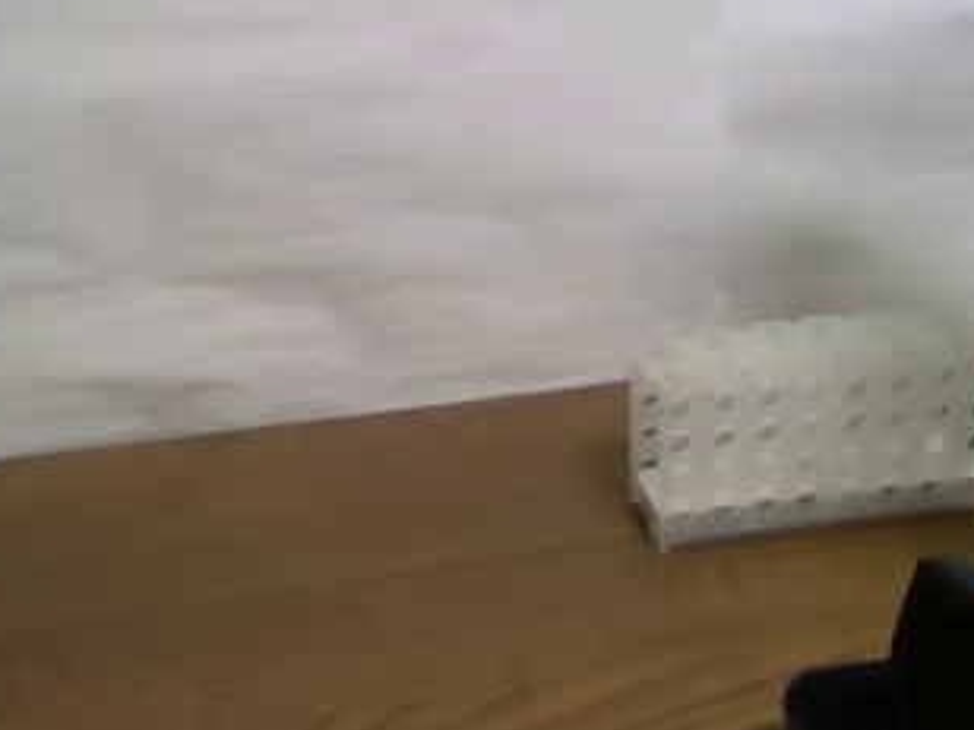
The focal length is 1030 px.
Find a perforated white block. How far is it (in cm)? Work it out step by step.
Location: (814, 421)
Edge pixels: (813, 317), (833, 518)
Size in pixels = sqrt((833 - 813)**2 + (518 - 317)**2) = 202 px
Actual size ~ 10.4 cm
Distance from the camera = focal length * actual size / size in pixels = 1030 * 10.4 / 202 = 53.0 cm
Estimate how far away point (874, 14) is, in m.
0.63
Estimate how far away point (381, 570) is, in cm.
52.1
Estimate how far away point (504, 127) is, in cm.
62.4
